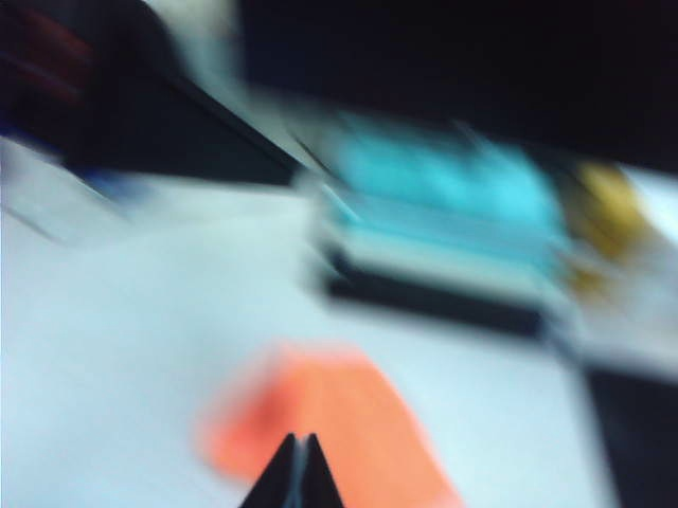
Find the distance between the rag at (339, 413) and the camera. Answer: 0.47 m
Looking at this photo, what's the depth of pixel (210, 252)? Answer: 0.62 m
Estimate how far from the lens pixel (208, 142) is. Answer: 0.18 m
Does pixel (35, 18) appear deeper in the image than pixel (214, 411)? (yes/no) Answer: no
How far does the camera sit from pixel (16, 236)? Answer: 0.60 m
